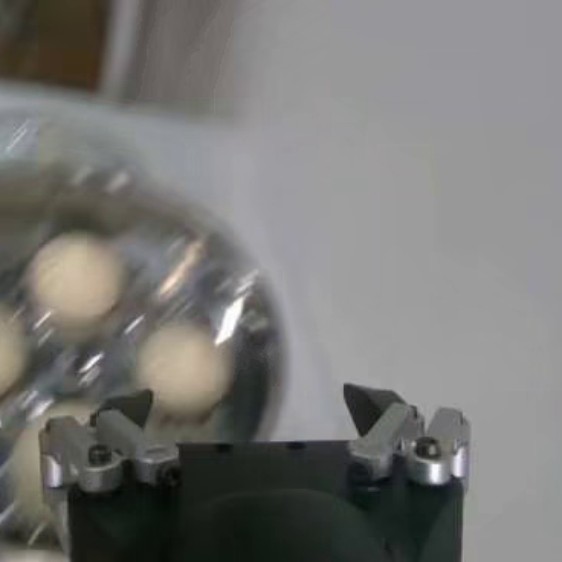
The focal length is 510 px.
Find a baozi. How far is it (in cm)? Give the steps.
Pixel: (77, 275)
Edges: (47, 245), (108, 310)
Span in the image = √((108 - 47)² + (310 - 245)²) = 89 px
Real span ≈ 7.3 cm
Distance from the camera = focal length · real span / span in the image = 510 · 7.3 / 89 = 41.8 cm
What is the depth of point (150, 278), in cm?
46.5
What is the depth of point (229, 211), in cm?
78.5
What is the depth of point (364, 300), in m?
0.583
